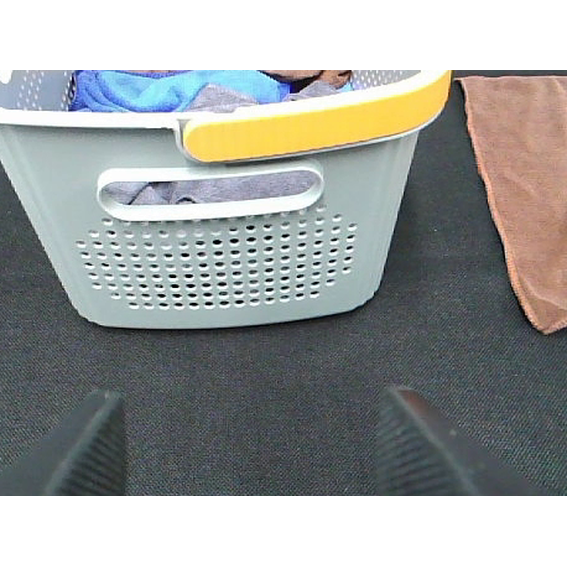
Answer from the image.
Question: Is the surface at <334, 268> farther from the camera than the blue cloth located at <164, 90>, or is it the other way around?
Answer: The blue cloth located at <164, 90>

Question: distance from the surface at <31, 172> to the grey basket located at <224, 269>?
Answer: Approximately 0.13 m

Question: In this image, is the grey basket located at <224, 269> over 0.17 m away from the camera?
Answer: Yes

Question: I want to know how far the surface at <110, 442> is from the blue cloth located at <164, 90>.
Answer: Approximately 0.46 m

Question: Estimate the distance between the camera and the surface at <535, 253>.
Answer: Approximately 0.48 m

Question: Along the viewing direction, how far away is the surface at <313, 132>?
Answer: Approximately 0.30 m

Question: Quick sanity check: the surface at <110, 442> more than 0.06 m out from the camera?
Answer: Yes

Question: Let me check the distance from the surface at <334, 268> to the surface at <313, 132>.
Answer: Approximately 0.12 m

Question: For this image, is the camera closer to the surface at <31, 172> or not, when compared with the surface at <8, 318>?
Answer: Yes

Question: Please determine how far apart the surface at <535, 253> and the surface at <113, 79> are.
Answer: Approximately 0.37 m

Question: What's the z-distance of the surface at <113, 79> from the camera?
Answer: Approximately 0.52 m

